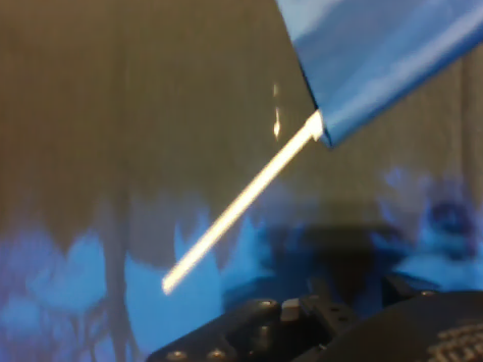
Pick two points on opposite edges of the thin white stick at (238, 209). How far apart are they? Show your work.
Physical size ≈ 15.8 cm
Edges: (164, 292), (321, 119)
Size in the image = √((321 - 164)² + (292 - 119)²) = 234 px
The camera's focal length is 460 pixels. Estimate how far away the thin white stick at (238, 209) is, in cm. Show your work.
Depth = focal length × physical size / size in the image = 460 × 15.8 / 234 = 31.1 cm
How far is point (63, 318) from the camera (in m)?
0.315
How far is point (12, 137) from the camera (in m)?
0.314
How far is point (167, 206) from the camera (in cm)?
31.3
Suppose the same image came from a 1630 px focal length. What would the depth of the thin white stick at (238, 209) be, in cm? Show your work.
Depth = focal length × physical size / size in the image = 1630 × 15.8 / 234 = 110.1 cm
